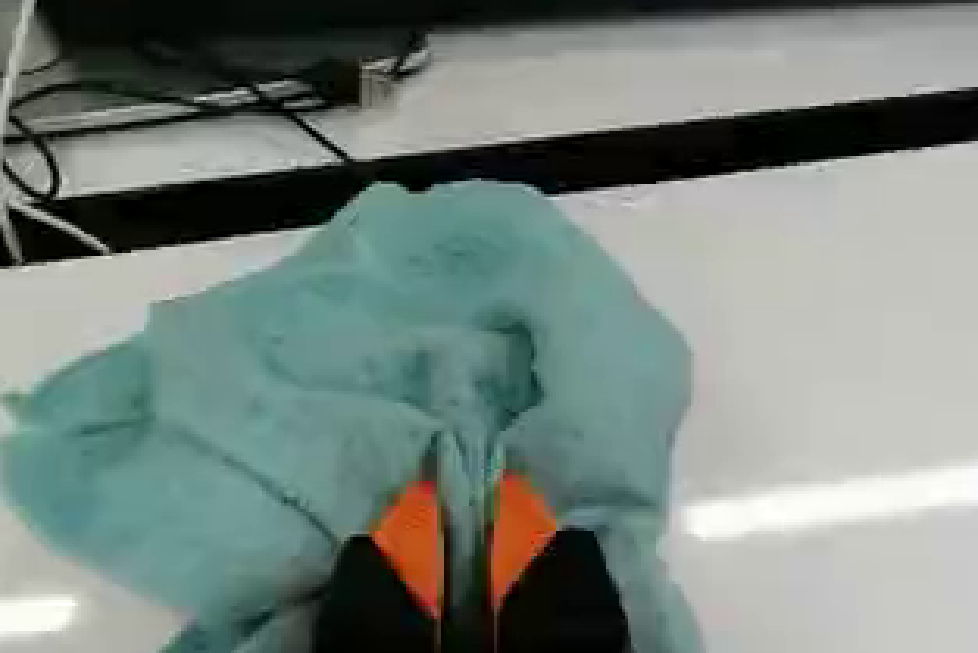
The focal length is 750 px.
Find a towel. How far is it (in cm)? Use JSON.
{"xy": [454, 338], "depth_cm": 21.9}
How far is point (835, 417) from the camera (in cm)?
23.3
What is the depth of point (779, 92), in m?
0.309
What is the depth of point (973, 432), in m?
0.230
